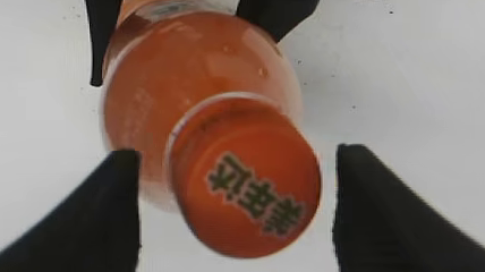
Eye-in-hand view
Q1. Quick one: fingertip distance to the cap @ (246, 188) (mm)?
A1. Approximately 14 millimetres.

